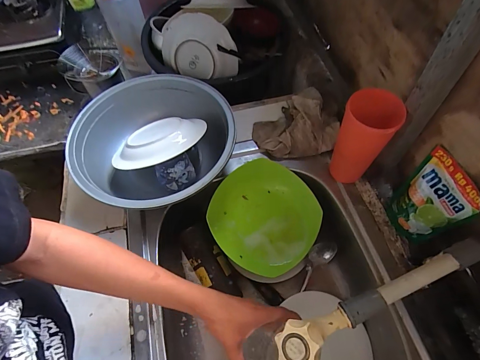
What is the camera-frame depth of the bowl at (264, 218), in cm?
56.0
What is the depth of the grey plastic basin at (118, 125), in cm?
55.0
